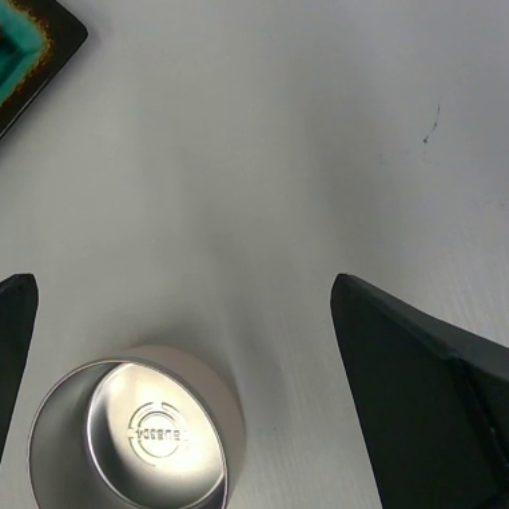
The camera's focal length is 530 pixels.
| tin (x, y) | (x=156, y=434) |
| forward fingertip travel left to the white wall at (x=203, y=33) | not found |
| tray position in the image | (x=56, y=27) |
